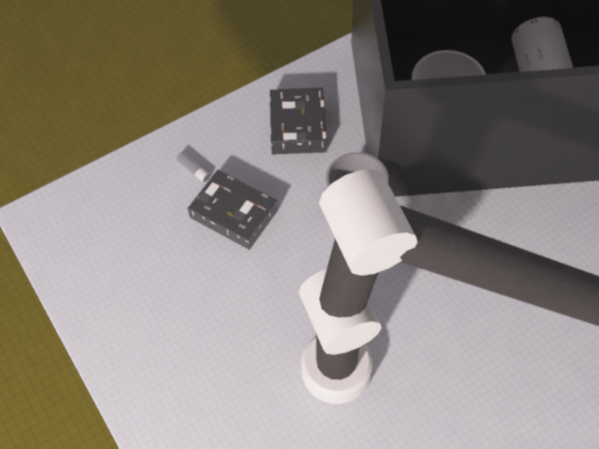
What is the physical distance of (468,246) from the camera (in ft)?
2.514

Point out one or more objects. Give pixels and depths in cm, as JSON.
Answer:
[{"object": "battery", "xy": [193, 166], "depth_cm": 115.8}]

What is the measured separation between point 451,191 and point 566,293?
35.2 centimetres

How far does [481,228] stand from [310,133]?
24.9 cm

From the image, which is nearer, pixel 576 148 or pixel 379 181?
pixel 379 181

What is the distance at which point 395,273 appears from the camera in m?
1.093

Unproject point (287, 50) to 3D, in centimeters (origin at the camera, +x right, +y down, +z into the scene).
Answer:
(-2.9, -43.5, 224.7)

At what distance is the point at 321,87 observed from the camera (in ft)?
3.934

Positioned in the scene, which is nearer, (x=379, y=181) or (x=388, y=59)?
(x=379, y=181)

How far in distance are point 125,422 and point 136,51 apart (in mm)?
1423

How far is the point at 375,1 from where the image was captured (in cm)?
101.8

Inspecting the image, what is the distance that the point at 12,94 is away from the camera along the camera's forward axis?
2191 mm

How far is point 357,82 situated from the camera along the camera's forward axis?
1.224 m

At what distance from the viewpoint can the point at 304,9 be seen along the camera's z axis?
2313 millimetres

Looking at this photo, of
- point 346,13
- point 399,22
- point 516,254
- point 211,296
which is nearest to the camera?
point 516,254

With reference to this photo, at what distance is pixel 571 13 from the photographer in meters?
1.244

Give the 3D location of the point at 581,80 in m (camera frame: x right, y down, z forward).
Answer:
(0.303, -0.154, 0.969)

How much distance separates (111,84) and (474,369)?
1436 mm
